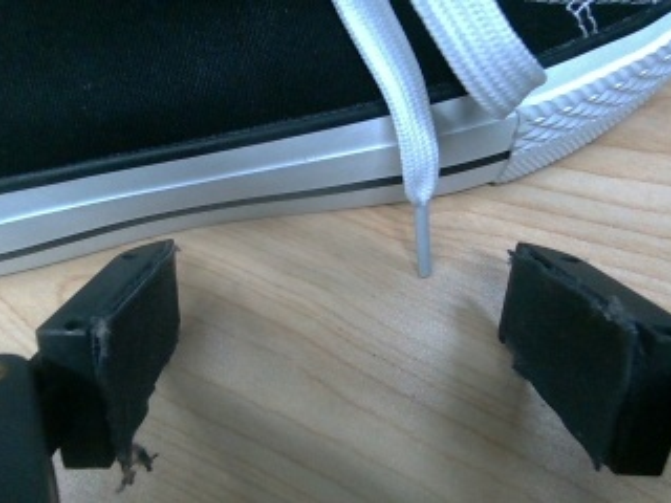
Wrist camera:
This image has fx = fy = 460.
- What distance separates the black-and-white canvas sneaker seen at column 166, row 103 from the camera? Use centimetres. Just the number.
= 8.4
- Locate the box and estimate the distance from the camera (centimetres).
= Not found.
